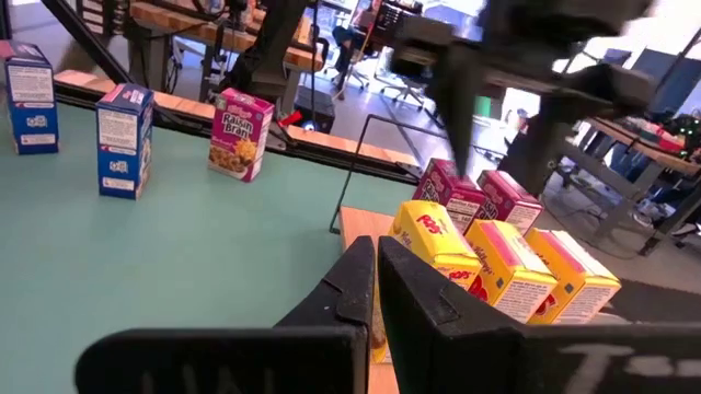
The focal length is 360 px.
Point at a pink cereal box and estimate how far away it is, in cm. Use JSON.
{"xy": [244, 111], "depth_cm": 50.3}
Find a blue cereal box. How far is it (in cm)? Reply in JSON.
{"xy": [125, 105], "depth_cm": 38.8}
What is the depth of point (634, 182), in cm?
301.7
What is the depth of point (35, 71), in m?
0.411
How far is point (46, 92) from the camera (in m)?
0.428
